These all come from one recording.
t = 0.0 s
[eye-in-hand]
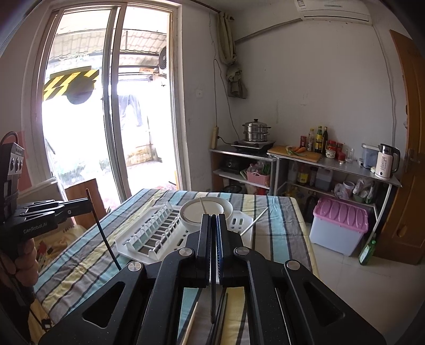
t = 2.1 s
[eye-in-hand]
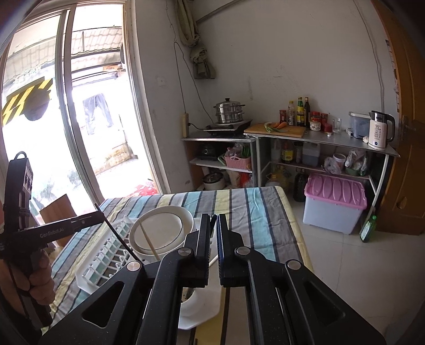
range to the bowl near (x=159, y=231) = 36 centimeters
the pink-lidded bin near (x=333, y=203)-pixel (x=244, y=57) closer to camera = the pink-lidded bin near (x=333, y=203)
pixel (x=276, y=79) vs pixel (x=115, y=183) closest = pixel (x=276, y=79)
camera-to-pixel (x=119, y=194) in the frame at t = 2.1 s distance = 219 centimeters
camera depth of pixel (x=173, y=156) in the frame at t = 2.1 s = 153 centimeters
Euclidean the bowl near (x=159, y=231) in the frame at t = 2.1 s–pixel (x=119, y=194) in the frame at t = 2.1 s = 224 centimeters
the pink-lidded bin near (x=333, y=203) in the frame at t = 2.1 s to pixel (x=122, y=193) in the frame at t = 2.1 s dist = 258 centimeters
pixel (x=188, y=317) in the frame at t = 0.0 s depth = 23 centimeters
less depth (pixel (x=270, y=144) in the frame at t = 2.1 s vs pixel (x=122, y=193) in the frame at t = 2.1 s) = pixel (x=270, y=144) in the frame at t = 2.1 s
